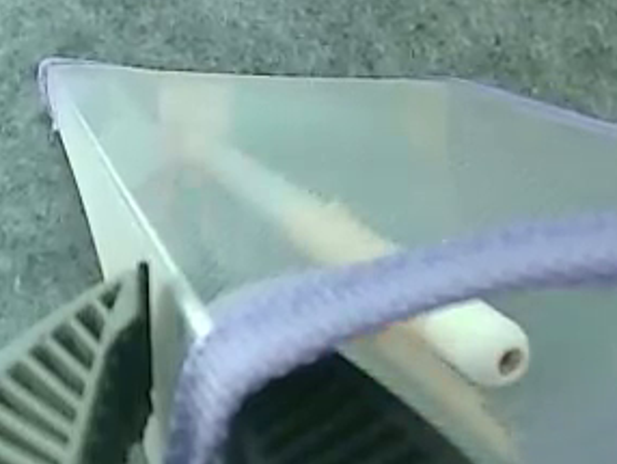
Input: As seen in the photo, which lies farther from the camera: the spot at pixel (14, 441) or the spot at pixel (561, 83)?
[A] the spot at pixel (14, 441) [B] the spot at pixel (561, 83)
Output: B
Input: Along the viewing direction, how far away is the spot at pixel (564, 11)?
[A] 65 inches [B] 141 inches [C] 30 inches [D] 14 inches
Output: D
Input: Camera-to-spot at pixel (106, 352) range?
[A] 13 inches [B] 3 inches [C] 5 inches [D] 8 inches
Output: C
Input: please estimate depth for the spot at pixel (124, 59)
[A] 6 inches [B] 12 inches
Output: B
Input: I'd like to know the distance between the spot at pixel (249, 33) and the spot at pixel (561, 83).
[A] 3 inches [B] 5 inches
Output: B
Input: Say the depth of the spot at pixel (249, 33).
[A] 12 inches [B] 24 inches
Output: A
